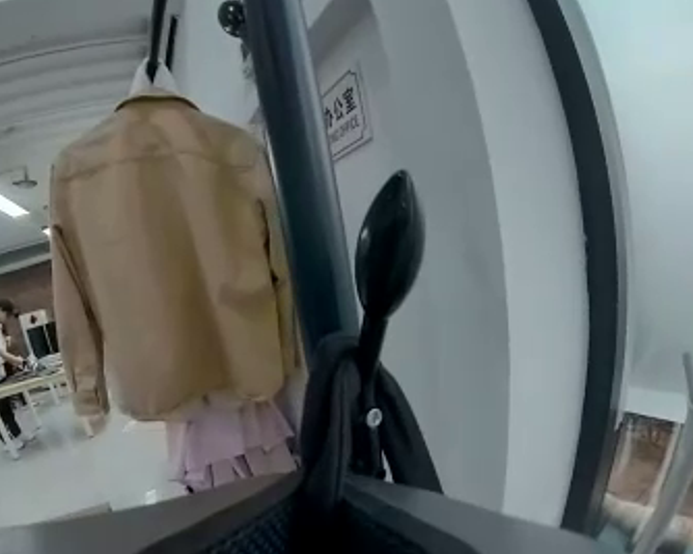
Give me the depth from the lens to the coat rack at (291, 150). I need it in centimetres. 12.0 centimetres
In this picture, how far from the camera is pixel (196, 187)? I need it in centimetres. 63.2 centimetres
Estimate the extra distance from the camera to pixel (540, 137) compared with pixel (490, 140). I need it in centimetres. 6.1 centimetres
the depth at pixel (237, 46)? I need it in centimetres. 64.3 centimetres
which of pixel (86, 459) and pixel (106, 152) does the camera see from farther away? pixel (86, 459)
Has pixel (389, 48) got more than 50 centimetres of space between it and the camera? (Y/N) N
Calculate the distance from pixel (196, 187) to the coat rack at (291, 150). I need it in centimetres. 61.1 centimetres
